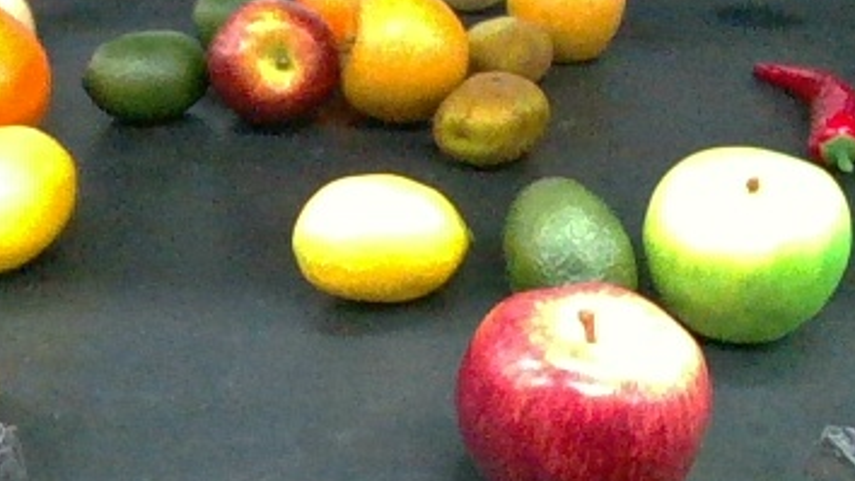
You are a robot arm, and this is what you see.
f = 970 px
If you trim the photo inward from its right edge, which gets cut off first, the green-yellow apple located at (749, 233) or the lemon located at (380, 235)?
[A] the green-yellow apple [B] the lemon
A
Would the green-yellow apple survive a crop that discards the right half of the image?
[A] no [B] yes
A
A person stands in front of the camera, facing it. Which of their hands, left or right, is farther from the red chili located at (836, 143)?
[A] left [B] right
B
Which side edge of the image does the red chili located at (836, 143) fail to be nearer to than the lemon, left or right?
[A] left [B] right
A
